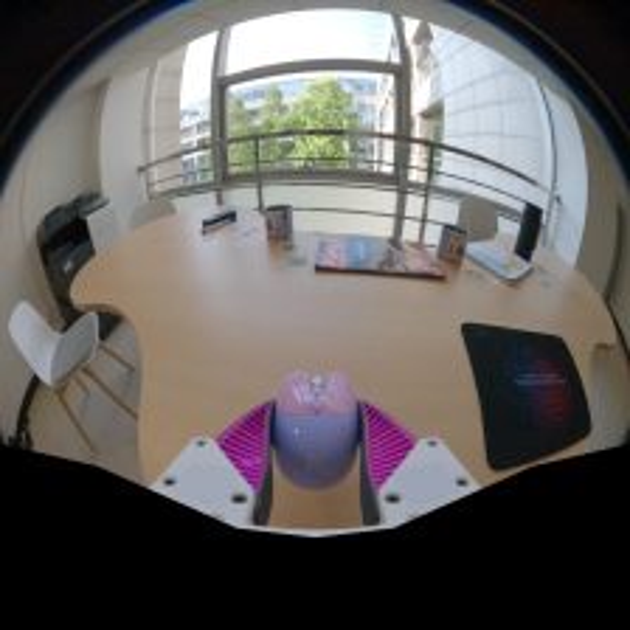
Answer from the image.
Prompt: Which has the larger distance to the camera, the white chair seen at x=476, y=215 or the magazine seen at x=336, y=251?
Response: white chair

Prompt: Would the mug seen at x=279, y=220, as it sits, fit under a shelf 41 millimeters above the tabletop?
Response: nope

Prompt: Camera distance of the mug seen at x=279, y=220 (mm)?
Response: 575

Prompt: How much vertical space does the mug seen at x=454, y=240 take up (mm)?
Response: 87

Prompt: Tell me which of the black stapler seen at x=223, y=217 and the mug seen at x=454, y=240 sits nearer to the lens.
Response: mug

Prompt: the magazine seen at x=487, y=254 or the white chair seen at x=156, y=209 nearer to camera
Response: magazine

